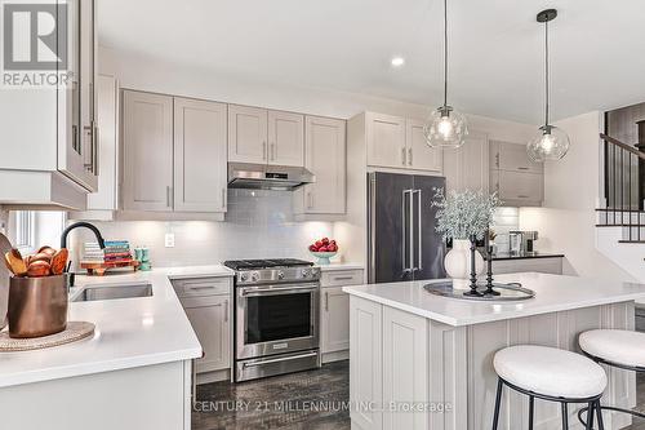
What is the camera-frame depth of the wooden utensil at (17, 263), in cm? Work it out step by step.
Opposite edges: (7, 251), (25, 275)
Actual size across the line of sight ≈ 8.9 cm
Size in pixels = sqrt((25 - 7)^2 + (275 - 251)^2) = 30 px
Focal length ≈ 390 px
Distance from the camera = focal length * actual size / size in pixels = 390 * 8.9 / 30 = 115.7 cm
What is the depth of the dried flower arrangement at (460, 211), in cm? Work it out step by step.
Opposite edges: (431, 204), (499, 204)
Actual size across the line of sight ≈ 38.8 cm
Size in pixels = 499 - 431 = 68 px
Distance from the camera = focal length * actual size / size in pixels = 390 * 38.8 / 68 = 222.5 cm
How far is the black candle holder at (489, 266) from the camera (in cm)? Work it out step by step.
Opposite edges: (489, 229), (489, 295)
Actual size across the line of sight ≈ 36.8 cm
Size in pixels = 295 - 229 = 66 px
Distance from the camera = focal length * actual size / size in pixels = 390 * 36.8 / 66 = 217.5 cm
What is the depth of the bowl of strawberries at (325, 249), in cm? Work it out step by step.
Opposite edges: (308, 250), (338, 250)
Actual size across the line of sight ≈ 29.5 cm
Size in pixels = 338 - 308 = 30 px
Distance from the camera = focal length * actual size / size in pixels = 390 * 29.5 / 30 = 383.5 cm
